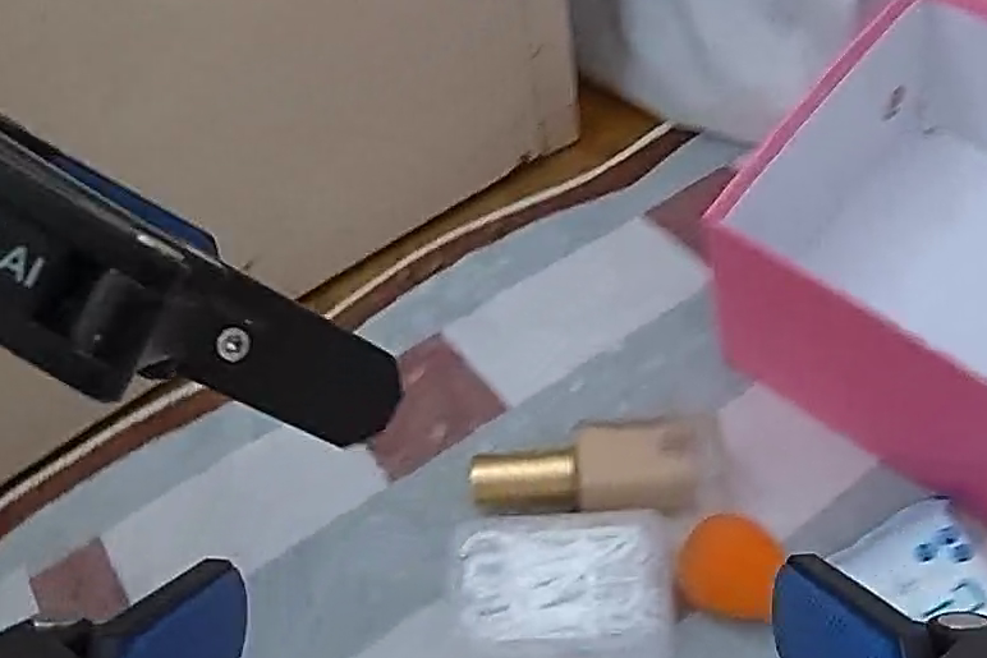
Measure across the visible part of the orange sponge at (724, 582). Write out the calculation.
True size ≈ 4.2 cm
Edge pixels: (716, 619), (741, 514)
Size in pixels = sqrt((741 - 716)^2 + (619 - 514)^2) = 108 px
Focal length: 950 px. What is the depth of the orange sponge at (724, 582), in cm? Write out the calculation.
Depth = focal length * true size / size in pixels = 950 * 4.2 / 108 = 36.9 cm
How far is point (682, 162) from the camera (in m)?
0.547
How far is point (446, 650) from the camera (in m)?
0.376
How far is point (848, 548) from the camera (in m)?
0.375
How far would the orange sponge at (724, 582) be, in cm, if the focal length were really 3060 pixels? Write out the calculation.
Depth = focal length * true size / size in pixels = 3060 * 4.2 / 108 = 119.0 cm
